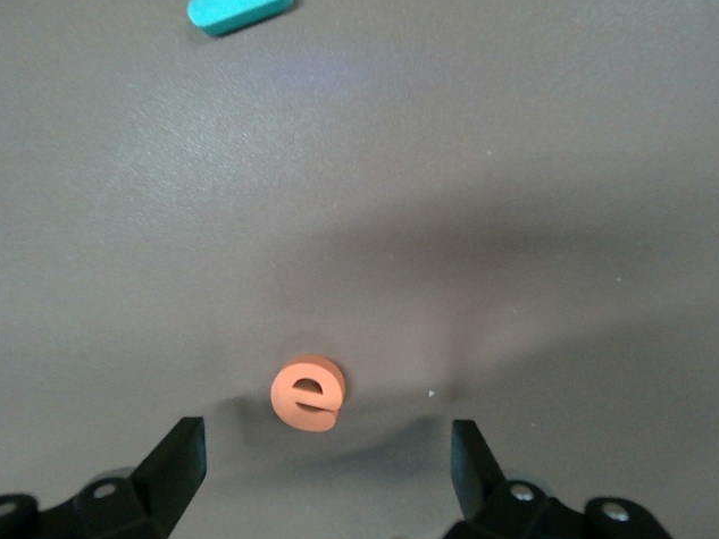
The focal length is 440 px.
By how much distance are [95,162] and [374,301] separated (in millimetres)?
107

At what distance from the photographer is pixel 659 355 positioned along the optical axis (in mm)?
147

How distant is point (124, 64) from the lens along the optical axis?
0.473 ft

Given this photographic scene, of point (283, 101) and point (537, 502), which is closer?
point (537, 502)

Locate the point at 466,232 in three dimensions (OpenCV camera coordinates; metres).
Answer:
(0.035, -0.012, 0.145)

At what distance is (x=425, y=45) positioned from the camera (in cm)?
13.7

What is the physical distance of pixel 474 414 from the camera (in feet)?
0.51

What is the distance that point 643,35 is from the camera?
13.1 centimetres

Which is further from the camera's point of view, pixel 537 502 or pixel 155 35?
pixel 155 35

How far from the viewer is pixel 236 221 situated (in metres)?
0.15

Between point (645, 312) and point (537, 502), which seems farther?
point (645, 312)

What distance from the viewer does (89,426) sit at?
16.9 centimetres

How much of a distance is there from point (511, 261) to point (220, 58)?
0.380ft

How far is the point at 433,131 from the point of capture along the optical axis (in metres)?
0.14

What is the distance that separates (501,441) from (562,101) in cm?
11.7

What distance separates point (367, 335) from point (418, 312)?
0.02 m

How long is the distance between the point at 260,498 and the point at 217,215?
4.31 inches

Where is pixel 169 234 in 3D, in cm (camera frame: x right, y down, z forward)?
(-6.6, -1.2, 15.3)

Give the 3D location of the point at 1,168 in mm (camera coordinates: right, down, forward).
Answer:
(-125, -35, 153)

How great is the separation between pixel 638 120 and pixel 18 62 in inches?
7.97

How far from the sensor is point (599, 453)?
0.509 feet
